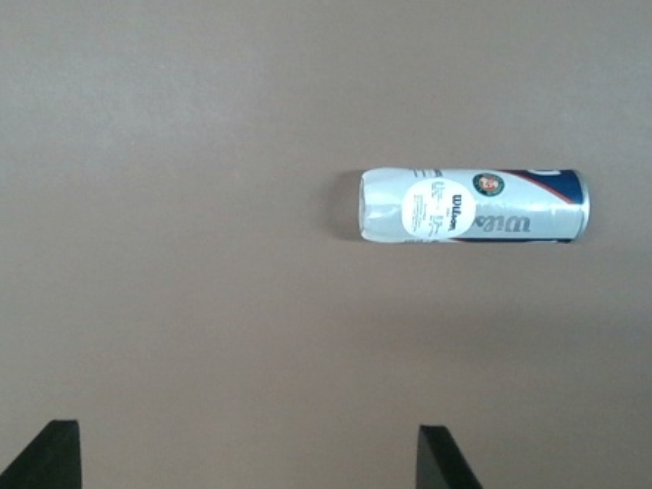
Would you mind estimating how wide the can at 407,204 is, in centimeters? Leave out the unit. 6.8
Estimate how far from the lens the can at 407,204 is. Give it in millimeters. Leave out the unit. 544
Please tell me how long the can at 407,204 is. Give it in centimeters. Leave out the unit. 21.6
